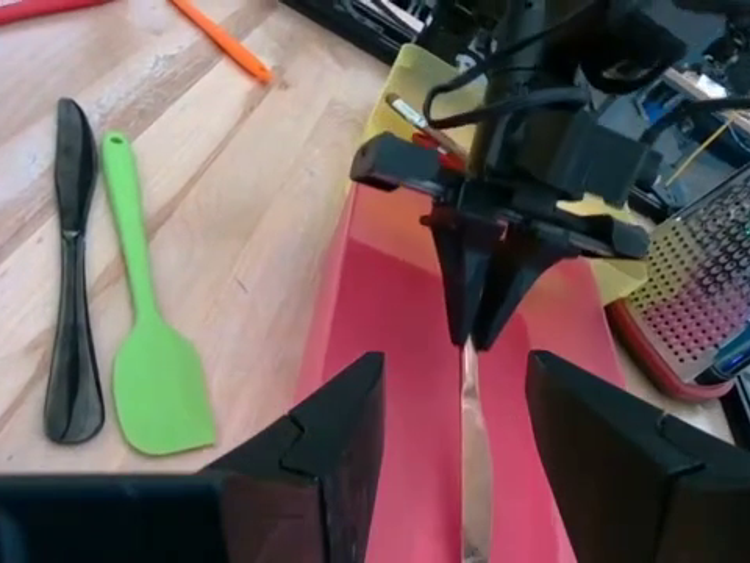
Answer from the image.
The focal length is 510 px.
(1) Relative move from jaws to the dark knife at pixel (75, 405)?
Solution: 153 mm left, then 70 mm down, then 88 mm forward.
(2) Would the green spatula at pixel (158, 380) remain out ahead of the end effector after it moves 73 mm forward? Answer yes or no.
Solution: Yes.
(3) To line the hand up with the green spatula, how far left or right, and how far up or down?
Solution: 129 mm left, then 72 mm down.
